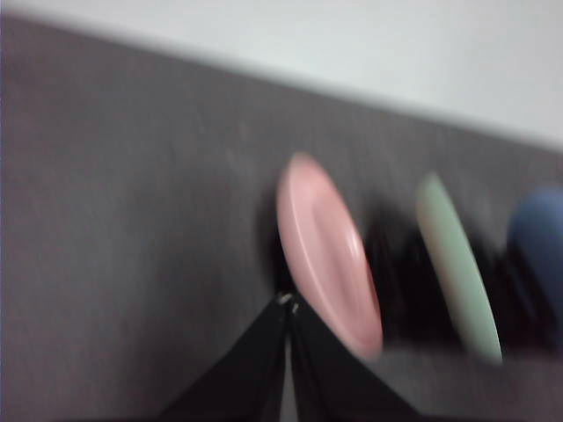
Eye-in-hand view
Quick one: depth of the spot at pixel (3, 313)?
Answer:
33.4 cm
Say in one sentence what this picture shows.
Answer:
A blurry view of a dark grey surface with pink, pale green and blue dish-like objects standing in a dark holder, and dark gripper tips at the bottom edge.
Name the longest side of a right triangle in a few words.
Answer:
The hypotenuse
how far away is the pink plate at (325, 251) from the camera in this shot
Answer:
41.5 cm
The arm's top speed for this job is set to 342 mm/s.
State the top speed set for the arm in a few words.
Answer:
342 mm/s
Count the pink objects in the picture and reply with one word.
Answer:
One
Depth of the spot at pixel (219, 146) from the viewer?
Answer:
54.8 cm
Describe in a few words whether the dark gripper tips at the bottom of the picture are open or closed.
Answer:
They look closed.
